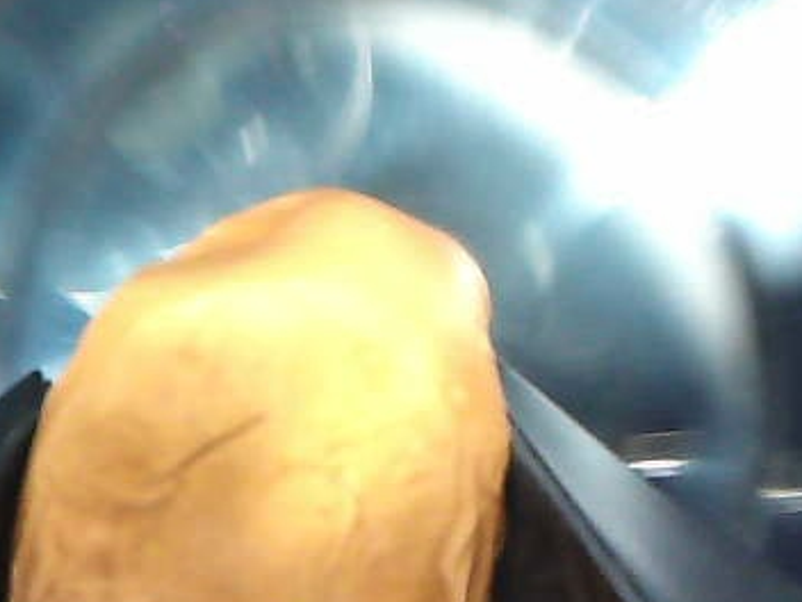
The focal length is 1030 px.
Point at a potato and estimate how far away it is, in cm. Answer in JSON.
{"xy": [260, 507], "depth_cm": 8.1}
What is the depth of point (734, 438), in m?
0.17
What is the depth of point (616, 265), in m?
0.13
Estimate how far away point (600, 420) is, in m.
0.16
